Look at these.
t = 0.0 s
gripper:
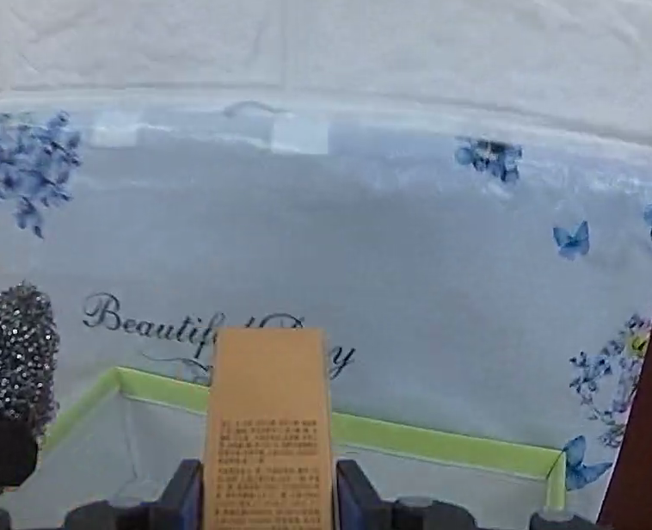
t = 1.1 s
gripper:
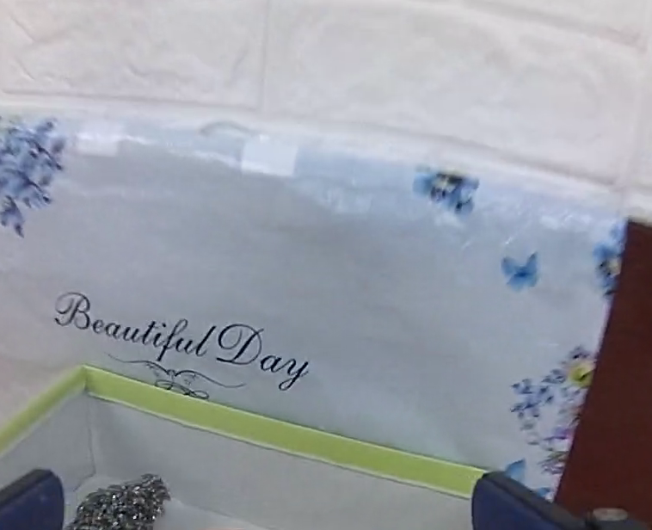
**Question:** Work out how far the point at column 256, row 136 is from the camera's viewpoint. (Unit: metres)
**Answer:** From the viewpoint of this photo, the point at column 256, row 136 is 0.340 m away.

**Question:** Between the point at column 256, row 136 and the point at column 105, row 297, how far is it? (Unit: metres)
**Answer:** distance from the point at column 105, row 297 to the point at column 256, row 136 is roughly 0.138 m

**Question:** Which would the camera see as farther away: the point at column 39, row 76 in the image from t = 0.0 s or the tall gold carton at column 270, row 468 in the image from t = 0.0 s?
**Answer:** Measured from the camera, the farther of the point at column 39, row 76 in the image from t = 0.0 s and the tall gold carton at column 270, row 468 in the image from t = 0.0 s is the point at column 39, row 76 in the image from t = 0.0 s.

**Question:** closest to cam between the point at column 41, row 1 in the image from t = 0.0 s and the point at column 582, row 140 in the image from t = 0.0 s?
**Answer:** Of the point at column 41, row 1 in the image from t = 0.0 s and the point at column 582, row 140 in the image from t = 0.0 s, the camera is closer to the point at column 582, row 140 in the image from t = 0.0 s.

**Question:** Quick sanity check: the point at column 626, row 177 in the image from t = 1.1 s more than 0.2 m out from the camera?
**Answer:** yes

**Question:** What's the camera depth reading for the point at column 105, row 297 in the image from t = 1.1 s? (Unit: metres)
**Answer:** Seen from the camera, the point at column 105, row 297 in the image from t = 1.1 s lies at a depth of 0.378 m.

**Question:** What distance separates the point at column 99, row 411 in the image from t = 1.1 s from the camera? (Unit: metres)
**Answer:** From the lens, the point at column 99, row 411 in the image from t = 1.1 s is about 0.404 m away.

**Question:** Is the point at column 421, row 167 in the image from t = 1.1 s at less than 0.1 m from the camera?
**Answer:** no

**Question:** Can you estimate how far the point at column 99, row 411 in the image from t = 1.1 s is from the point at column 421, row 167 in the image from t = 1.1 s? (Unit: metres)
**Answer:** The straight-line distance between the point at column 421, row 167 in the image from t = 1.1 s and the point at column 99, row 411 in the image from t = 1.1 s is 0.262 m.

